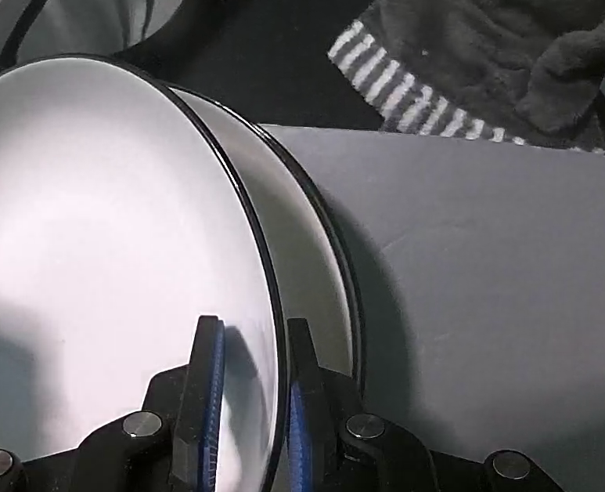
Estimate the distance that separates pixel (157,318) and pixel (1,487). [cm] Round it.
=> ~7 centimetres
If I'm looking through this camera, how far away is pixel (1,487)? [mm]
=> ~56 millimetres
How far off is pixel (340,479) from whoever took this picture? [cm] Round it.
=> ~7 centimetres
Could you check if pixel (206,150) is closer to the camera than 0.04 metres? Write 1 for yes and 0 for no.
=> 0
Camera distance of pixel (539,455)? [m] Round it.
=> ~0.13 metres
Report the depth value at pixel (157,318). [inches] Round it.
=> ~5 inches
